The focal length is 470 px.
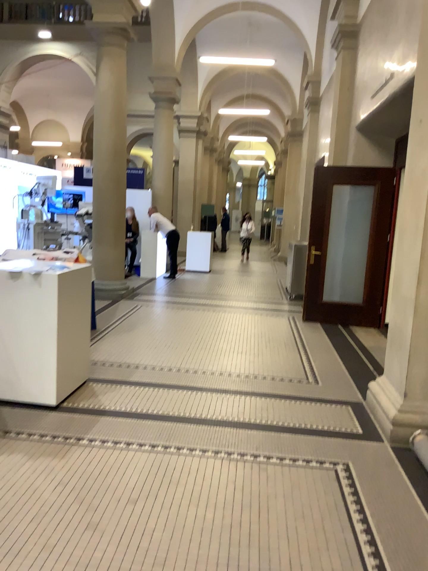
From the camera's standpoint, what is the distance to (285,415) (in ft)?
11.5

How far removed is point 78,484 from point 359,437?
1843 mm

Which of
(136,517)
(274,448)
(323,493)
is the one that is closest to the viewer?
(136,517)

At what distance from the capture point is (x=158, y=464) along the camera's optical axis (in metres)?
2.75

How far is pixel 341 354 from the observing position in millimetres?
4816

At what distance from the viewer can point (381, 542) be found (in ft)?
7.17

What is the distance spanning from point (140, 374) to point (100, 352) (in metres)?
0.75

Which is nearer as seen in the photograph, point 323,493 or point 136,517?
point 136,517

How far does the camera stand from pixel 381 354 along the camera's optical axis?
15.4 ft

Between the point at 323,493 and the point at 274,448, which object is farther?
the point at 274,448

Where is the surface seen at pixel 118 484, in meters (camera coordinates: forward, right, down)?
(2.53, -0.51, 1.10)

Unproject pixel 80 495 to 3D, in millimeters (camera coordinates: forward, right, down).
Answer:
(2416, -678, 1101)

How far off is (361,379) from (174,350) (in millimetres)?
1912

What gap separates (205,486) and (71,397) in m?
1.53

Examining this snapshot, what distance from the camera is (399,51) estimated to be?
14.1 feet

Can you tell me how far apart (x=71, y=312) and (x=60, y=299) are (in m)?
0.24

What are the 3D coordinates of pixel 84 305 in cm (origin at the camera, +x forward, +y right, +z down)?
(388, -105, 22)

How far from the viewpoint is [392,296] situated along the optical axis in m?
3.66

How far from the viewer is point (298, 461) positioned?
112 inches

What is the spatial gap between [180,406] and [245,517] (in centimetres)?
134

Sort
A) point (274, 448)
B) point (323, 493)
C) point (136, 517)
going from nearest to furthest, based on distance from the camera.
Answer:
point (136, 517)
point (323, 493)
point (274, 448)

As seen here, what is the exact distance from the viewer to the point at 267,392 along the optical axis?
3883mm
